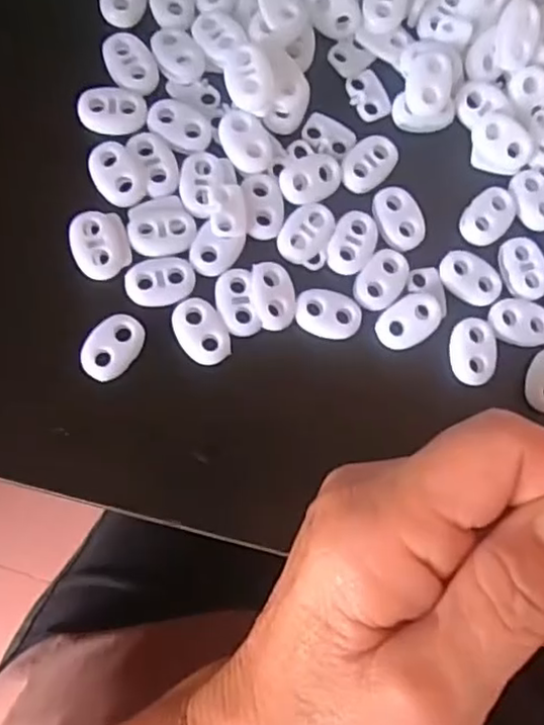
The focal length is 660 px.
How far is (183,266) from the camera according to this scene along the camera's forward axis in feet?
0.715

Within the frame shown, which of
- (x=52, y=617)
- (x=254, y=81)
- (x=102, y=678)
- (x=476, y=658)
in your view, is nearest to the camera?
(x=476, y=658)

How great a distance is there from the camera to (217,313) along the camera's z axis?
217 mm

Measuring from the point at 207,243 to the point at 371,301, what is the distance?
58 mm

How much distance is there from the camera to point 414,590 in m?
0.144

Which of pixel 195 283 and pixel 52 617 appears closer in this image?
pixel 195 283

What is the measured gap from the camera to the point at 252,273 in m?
0.218

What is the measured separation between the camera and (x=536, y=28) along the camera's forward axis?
236 mm

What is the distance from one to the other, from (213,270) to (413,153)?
0.274 feet

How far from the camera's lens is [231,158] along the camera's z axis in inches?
8.86

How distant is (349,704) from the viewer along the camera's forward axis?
142mm

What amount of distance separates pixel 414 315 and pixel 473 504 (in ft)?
0.302

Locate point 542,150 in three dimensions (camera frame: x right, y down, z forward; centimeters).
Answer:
(9.7, -7.6, 24.2)

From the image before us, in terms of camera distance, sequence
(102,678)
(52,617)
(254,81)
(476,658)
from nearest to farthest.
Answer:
(476,658), (254,81), (102,678), (52,617)

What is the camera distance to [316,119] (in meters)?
0.237

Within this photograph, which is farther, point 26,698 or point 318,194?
point 26,698

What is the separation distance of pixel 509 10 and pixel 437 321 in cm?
11.3

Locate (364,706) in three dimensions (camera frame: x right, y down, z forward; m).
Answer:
(0.020, 0.073, 0.140)

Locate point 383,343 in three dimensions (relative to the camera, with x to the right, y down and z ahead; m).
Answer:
(0.038, -0.006, 0.225)

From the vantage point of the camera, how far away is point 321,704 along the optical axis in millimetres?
145

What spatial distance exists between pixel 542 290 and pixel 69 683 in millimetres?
282

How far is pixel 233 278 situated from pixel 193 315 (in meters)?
0.018

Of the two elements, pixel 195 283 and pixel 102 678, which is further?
pixel 102 678
